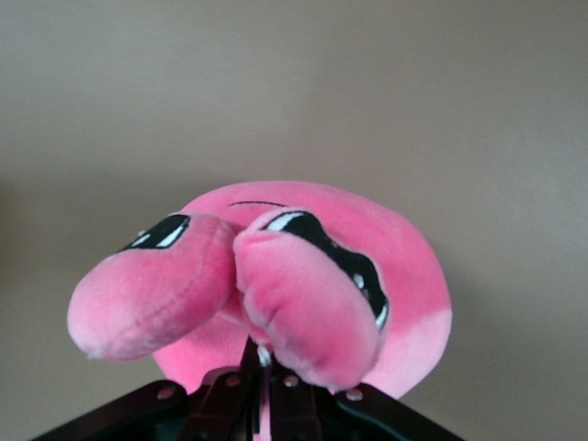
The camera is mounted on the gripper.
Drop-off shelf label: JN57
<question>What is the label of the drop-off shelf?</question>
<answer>The drop-off shelf label is JN57.</answer>
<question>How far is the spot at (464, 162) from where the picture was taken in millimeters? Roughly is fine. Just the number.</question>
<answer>301</answer>
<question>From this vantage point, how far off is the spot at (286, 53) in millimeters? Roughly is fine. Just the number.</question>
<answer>304</answer>
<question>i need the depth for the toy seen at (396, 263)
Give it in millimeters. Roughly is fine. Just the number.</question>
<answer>204</answer>
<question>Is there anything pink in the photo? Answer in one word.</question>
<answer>Yes</answer>
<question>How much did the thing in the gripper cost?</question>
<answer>I can't tell what it cost from the photo.</answer>
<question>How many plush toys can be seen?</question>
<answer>There is one plush toy.</answer>
